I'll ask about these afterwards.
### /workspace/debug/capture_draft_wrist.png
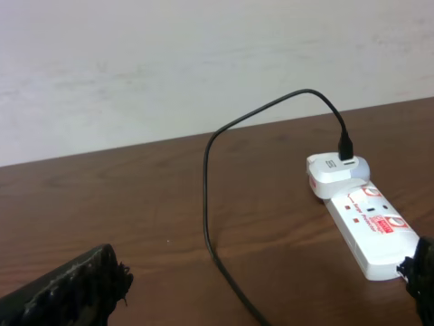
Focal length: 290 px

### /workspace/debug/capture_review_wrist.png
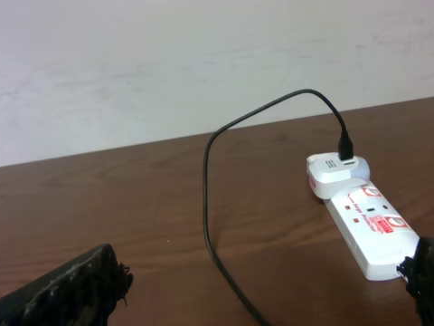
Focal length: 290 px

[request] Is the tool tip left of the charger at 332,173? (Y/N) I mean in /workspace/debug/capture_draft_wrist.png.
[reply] Y
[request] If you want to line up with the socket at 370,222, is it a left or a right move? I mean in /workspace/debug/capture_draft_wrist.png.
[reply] Right
